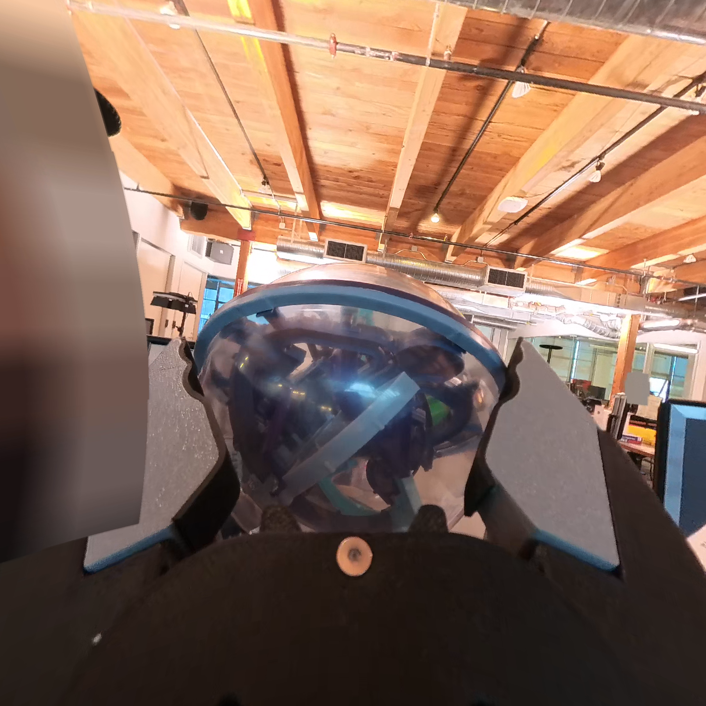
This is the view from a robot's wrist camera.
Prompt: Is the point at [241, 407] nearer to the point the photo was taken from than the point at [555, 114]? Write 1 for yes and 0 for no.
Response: 1

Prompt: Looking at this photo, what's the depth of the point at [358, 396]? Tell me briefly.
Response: Looks like 0.113 meters.

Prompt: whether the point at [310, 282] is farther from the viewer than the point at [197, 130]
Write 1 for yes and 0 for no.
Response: 0

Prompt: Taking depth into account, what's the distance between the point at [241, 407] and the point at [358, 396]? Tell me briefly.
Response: 0.049 meters or so.

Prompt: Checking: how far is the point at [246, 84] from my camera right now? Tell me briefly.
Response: Looks like 2.777 meters.

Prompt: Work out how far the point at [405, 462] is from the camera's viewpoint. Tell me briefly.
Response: Estimated at 0.121 meters.

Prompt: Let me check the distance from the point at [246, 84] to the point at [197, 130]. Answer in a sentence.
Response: It comes to 1.065 meters.

